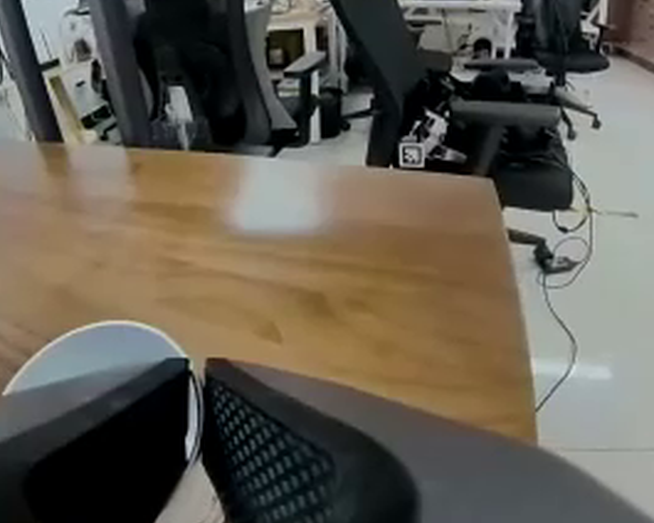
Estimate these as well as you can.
Camera distance of the tabletop at (159, 223)?
=> The tabletop at (159, 223) appears at a camera distance of 0.317 metres.
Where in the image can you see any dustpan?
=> This photo doesn't show any dustpan.
